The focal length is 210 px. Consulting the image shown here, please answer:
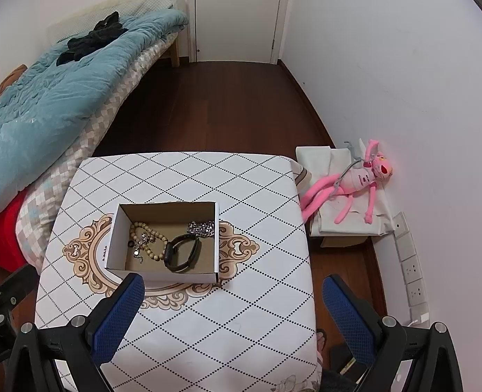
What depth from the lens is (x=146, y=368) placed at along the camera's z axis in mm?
239

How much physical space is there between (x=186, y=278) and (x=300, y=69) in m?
1.796

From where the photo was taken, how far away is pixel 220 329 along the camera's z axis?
29.6 cm

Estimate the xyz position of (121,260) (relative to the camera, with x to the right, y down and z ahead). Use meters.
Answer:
(-0.211, 0.110, 0.324)

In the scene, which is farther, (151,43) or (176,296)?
(151,43)

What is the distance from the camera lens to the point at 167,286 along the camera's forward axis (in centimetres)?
33.0

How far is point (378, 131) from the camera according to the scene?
2.454 ft

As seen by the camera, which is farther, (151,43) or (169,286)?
(151,43)

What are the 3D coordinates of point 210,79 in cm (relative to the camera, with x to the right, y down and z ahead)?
(-25.7, -102.1, 167.3)

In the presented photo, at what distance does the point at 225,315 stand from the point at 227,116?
1271mm

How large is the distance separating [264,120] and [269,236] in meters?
1.134

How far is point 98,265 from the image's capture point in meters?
0.330

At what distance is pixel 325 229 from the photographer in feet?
2.283

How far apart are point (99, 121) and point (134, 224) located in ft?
1.595

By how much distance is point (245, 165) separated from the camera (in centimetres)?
49.9

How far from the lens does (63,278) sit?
0.984 ft

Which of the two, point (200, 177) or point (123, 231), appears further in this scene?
point (200, 177)
